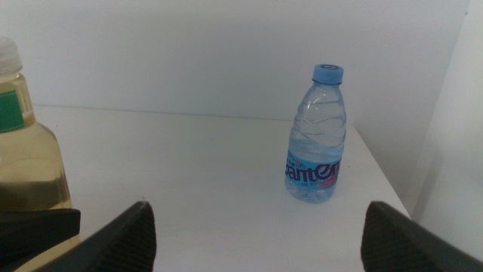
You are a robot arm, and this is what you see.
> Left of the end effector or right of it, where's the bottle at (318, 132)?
It's right for the bottle at (318, 132).
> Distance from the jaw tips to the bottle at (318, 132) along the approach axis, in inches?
9.7 in in the pointing direction.
